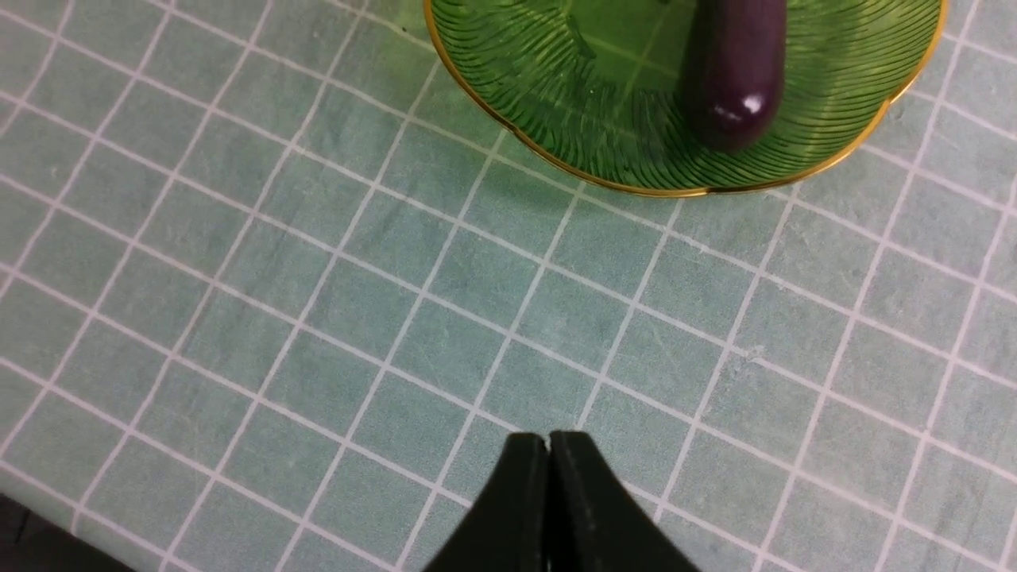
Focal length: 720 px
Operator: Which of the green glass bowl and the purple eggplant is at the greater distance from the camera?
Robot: green glass bowl
